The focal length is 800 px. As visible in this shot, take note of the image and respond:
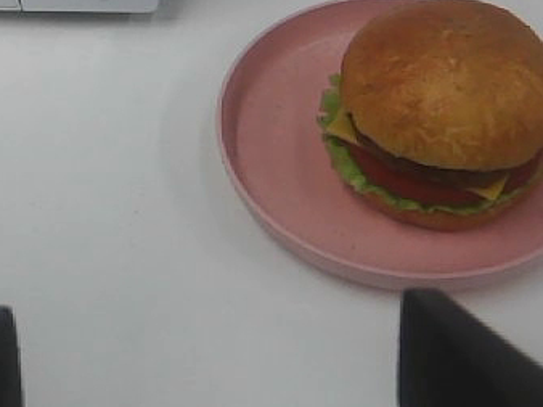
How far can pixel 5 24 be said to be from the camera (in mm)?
534

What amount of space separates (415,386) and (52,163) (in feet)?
1.234

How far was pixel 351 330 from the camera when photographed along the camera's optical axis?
0.400m

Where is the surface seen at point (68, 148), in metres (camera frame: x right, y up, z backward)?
(-0.120, 0.032, -0.466)

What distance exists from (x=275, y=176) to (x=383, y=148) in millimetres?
78

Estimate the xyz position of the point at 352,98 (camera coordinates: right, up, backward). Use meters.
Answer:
(0.040, 0.051, -0.396)

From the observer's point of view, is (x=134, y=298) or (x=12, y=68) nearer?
(x=134, y=298)

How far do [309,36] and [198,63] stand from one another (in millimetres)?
73

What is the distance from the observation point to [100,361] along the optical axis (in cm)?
38.5

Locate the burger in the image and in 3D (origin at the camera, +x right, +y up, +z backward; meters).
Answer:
(445, 105), at (0.078, 0.044, -0.369)

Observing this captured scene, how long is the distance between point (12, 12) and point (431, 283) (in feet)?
1.114

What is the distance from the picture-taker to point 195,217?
1.435 feet

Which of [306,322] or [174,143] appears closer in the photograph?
[306,322]

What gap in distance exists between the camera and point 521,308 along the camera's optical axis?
0.411m

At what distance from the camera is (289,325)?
0.400 m

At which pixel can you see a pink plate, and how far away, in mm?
(277, 131), 469 mm

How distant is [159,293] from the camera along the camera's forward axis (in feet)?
1.340

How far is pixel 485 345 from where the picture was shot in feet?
0.336

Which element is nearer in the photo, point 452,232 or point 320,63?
point 452,232
